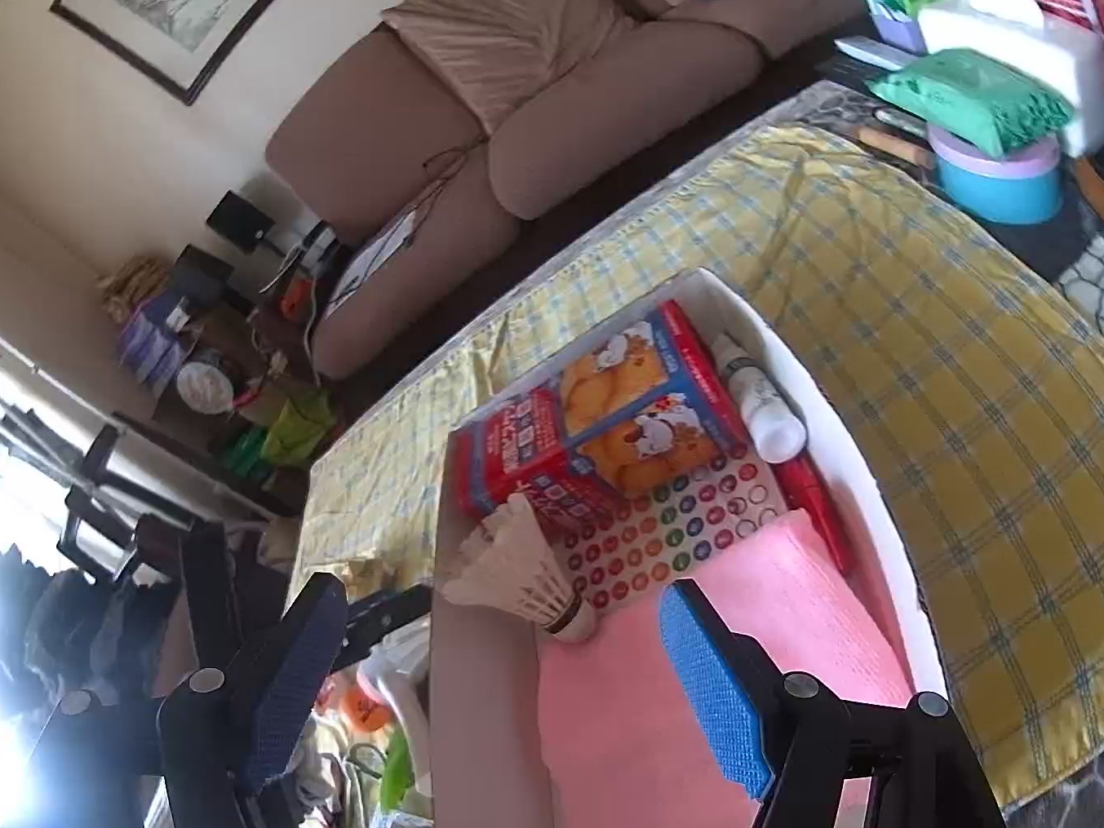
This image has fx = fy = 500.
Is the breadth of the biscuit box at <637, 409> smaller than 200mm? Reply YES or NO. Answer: YES
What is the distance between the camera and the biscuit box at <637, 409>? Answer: 23.4cm
